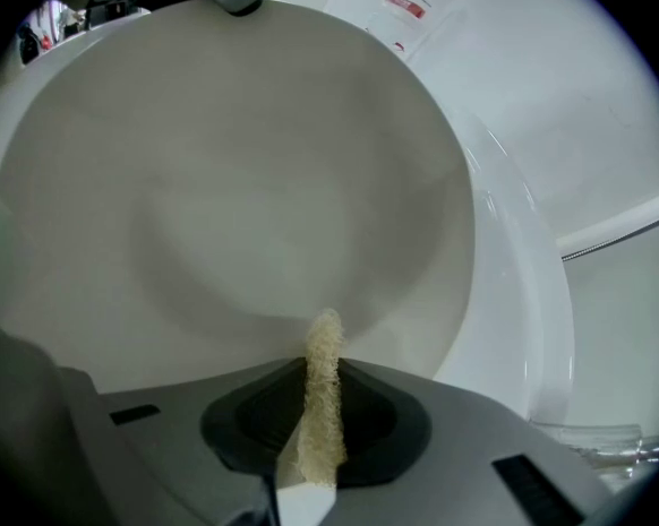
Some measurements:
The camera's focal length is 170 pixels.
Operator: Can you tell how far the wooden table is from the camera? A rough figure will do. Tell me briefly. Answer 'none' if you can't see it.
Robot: none
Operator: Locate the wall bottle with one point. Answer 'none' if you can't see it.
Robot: none
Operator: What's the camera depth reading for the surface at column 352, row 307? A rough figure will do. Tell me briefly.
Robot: Maybe 13 cm.
